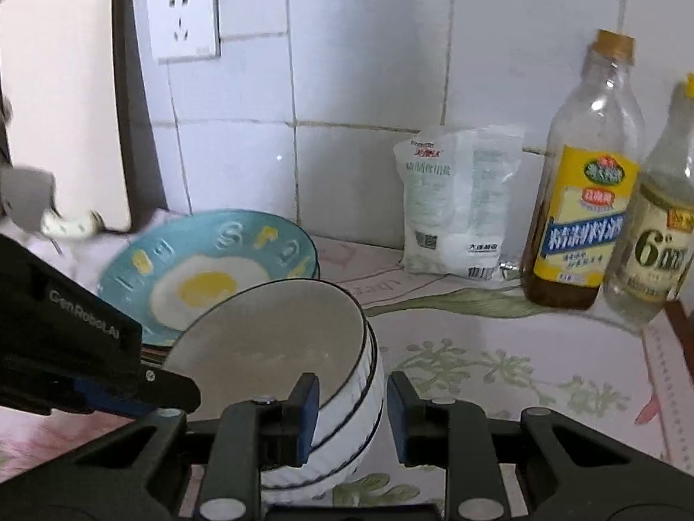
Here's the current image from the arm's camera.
> Compare the cutting board with the vinegar bottle at (663,219): which one is closer to the camera? Tell me briefly.
I'd say the vinegar bottle.
> Does the white salt bag fit in 0.06 meters of space side to side? Reply YES or NO.
NO.
> Can you see whether the white salt bag or the oil bottle at (587,190) is farther from the camera? Tell me briefly.
My answer is the white salt bag.
> What's the distance from my viewpoint to the blue fried-egg plate? Tell me briefly.
0.400 meters.
